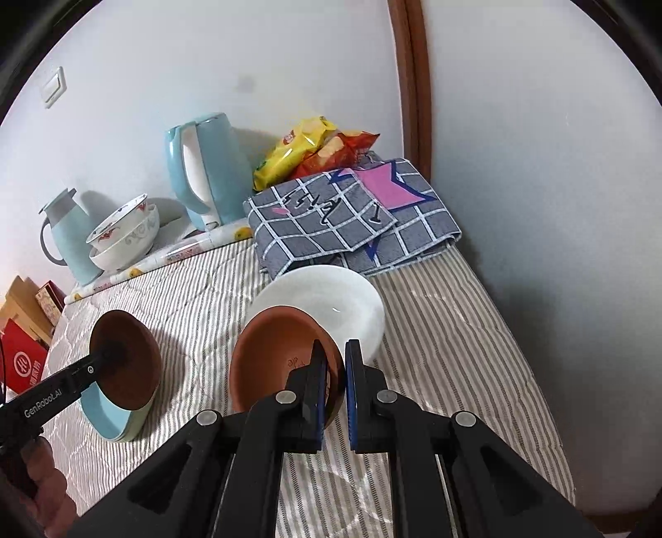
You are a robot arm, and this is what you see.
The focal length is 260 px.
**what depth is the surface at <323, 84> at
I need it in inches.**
16.0 in

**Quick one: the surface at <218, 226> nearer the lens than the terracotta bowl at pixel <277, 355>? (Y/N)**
N

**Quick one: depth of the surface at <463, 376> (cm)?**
21.1 cm

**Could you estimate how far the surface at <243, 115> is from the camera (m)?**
0.418 m

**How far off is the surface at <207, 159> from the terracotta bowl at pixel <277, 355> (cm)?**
35.8 cm

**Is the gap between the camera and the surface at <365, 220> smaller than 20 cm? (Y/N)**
N

